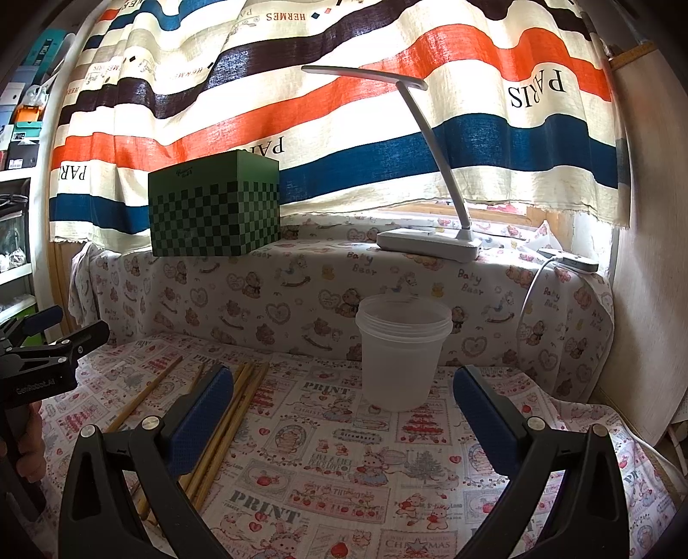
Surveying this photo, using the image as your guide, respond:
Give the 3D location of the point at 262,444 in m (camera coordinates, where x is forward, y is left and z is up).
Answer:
(0.201, 0.074, -0.140)

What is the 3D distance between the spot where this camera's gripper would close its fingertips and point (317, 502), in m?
0.122

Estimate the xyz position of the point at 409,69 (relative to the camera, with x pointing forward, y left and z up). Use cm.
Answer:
(27.8, -9.5, 32.4)

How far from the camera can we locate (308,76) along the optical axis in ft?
1.175

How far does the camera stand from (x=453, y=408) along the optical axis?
25.1cm

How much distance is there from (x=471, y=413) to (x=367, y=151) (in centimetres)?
38.6

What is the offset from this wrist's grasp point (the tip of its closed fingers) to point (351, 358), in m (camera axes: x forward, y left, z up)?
(0.218, -0.008, -0.055)

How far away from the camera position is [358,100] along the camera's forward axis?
0.336 metres

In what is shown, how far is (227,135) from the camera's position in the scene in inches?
14.45

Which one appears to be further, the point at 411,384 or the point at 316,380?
the point at 316,380

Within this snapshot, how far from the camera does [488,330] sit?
0.303 metres

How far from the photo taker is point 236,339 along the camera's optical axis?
373 mm

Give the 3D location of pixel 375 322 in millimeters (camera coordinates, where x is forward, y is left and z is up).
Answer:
(233, -28, -29)

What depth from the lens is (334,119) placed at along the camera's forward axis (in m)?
0.364

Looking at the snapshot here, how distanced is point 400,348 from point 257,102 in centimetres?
43.8

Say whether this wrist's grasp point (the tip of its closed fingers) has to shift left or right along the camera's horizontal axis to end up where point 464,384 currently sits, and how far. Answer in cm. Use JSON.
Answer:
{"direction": "right", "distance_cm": 4.6}

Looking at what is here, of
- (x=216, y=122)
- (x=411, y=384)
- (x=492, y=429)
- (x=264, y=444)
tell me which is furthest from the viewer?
(x=216, y=122)

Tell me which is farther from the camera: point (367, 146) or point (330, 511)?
point (367, 146)

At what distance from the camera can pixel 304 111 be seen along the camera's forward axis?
38.3cm

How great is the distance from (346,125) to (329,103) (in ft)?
0.188

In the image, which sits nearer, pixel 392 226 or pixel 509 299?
pixel 509 299

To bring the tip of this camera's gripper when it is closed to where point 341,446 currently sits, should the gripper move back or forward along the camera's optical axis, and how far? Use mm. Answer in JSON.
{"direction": "forward", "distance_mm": 76}

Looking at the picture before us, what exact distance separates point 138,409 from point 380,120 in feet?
1.656

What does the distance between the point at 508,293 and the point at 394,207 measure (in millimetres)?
212

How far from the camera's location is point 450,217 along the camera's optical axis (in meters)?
0.391

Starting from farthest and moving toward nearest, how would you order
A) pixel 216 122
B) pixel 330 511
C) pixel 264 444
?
pixel 216 122 > pixel 264 444 > pixel 330 511

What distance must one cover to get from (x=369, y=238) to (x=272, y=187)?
0.561 ft
